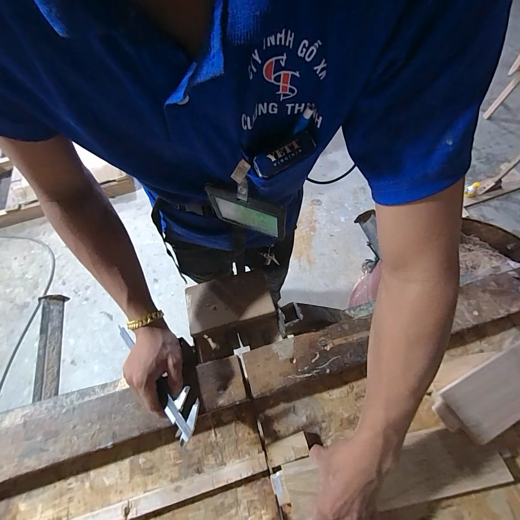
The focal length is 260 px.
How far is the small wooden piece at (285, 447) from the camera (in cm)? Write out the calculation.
Edge pixels: (267, 457), (307, 441)
Actual span ≈ 6.3 cm
Span in the image = sqrt((307 - 267)^2 + (457 - 441)^2) = 43 px
Depth = focal length * actual span / span in the image = 260 * 6.3 / 43 = 38.1 cm
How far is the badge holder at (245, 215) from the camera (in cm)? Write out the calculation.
Edge pixels: (207, 195), (285, 221)
Actual span ≈ 10.3 cm
Span in the image = sqrt((285 - 207)^2 + (221 - 195)^2) = 82 px
Depth = focal length * actual span / span in the image = 260 * 10.3 / 82 = 32.7 cm
